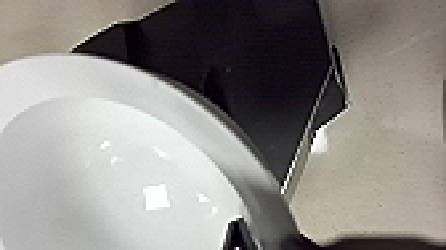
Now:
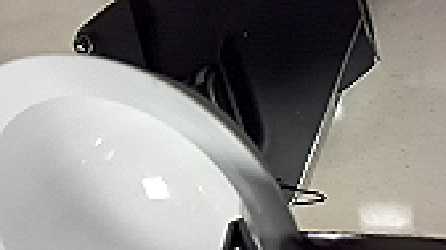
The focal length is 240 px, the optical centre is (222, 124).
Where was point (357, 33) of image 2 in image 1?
[327, 78]
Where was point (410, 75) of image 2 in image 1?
[382, 118]
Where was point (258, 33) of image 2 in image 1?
[240, 69]
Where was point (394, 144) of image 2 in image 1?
[368, 183]
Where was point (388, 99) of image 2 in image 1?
[363, 139]
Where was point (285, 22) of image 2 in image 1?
[264, 62]
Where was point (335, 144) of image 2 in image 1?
[313, 179]
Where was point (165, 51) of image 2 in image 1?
hidden
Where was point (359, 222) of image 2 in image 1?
out of view
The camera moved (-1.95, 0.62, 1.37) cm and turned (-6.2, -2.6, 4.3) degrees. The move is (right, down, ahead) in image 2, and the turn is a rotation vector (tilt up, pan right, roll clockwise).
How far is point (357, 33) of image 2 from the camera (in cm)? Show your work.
Match in image 1: (327, 78)
Lens distortion: small
Corrected for the turn = (327, 78) rotated by (6.2, 2.6, -4.3) degrees = (339, 40)
Shift in x = 339 − 357 = -18 px
Pixels from centre = 339 − 222 = 117 px
Depth = (focal length × move right − pixels from centre × move ahead) ÷ shift = (240 × (-1.95) − 117 × 1.37) ÷ (-18) = (-468 − 160.29) ÷ (-18) = -628.29 ÷ (-18) = 34.9 cm
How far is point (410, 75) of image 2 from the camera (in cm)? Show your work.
Match in image 1: (382, 118)
Lens distortion: small
Corrected for the turn = (382, 118) rotated by (6.2, 2.6, -4.3) degrees = (398, 78)
Shift in x = 398 − 410 = -12 px
Pixels from centre = 398 − 222 = 176 px
Depth = (focal length × move right − pixels from centre × move ahead) ÷ shift = (240 × (-1.95) − 176 × 1.37) ÷ (-12) = (-468 − 241.12) ÷ (-12) = -709.12 ÷ (-12) = 59.1 cm
